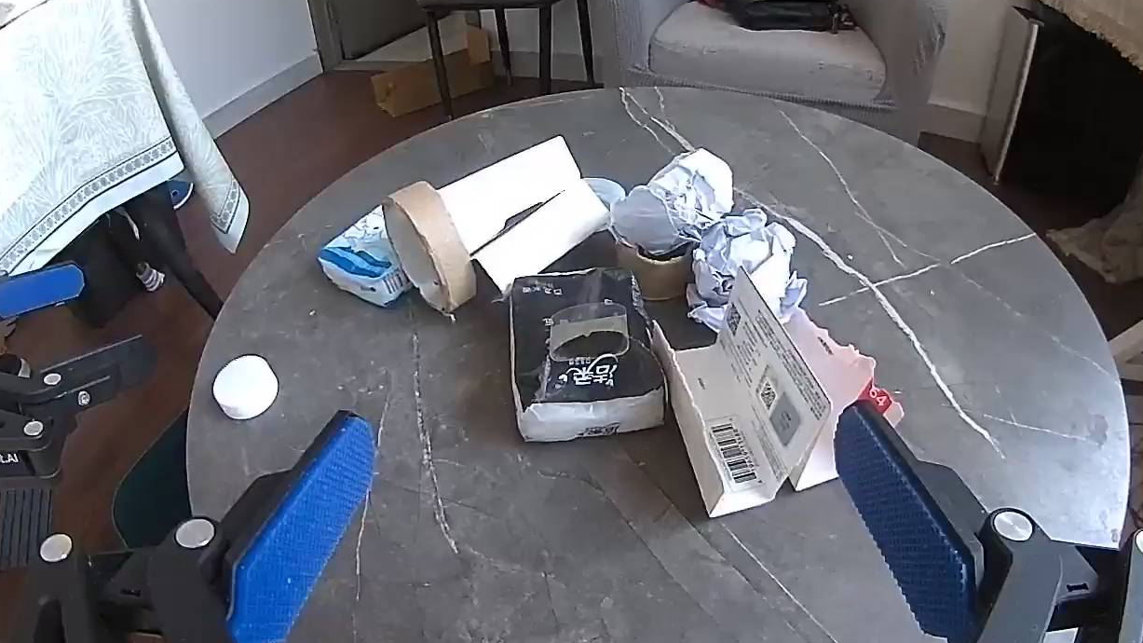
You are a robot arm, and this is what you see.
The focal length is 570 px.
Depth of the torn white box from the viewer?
198 mm
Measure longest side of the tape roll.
58 mm
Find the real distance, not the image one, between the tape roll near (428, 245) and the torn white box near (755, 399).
144 mm
